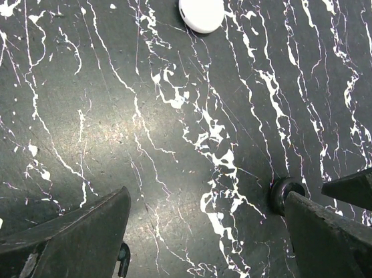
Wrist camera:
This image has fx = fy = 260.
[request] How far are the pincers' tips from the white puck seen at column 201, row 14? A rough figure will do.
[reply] 21 cm.
